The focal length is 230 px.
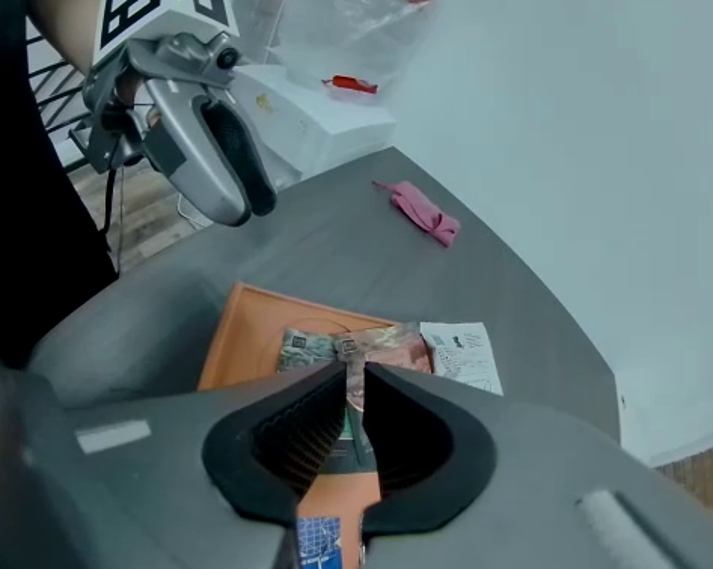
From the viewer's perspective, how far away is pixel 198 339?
179 millimetres

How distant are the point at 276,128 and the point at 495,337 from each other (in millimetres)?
512

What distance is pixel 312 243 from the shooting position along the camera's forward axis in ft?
0.93

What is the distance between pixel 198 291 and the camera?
19.7cm

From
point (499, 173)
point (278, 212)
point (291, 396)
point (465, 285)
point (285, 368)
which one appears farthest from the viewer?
point (499, 173)

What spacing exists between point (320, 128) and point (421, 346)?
324 mm

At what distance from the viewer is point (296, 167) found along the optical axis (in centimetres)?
35.3

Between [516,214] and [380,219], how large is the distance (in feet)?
1.31

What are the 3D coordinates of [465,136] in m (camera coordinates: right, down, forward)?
(0.261, -0.350, 0.444)

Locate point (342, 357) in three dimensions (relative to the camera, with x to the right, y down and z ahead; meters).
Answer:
(-0.010, 0.051, 0.158)

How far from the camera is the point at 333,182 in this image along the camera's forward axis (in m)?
0.36

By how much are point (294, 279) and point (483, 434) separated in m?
0.23

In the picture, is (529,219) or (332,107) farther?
(529,219)

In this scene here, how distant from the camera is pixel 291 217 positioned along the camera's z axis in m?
0.29

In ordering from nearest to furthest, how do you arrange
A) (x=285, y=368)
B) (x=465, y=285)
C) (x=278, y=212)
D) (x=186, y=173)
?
(x=186, y=173) → (x=285, y=368) → (x=278, y=212) → (x=465, y=285)

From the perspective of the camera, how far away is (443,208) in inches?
19.19

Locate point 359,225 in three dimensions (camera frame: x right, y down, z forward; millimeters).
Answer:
(4, -90, 337)

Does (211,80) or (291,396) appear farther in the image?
(211,80)

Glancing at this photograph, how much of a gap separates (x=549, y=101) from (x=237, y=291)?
631 mm

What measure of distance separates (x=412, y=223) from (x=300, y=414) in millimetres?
379

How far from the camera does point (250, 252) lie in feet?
0.79

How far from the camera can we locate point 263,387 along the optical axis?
0.275 feet

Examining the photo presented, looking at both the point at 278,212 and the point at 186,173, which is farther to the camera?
the point at 278,212
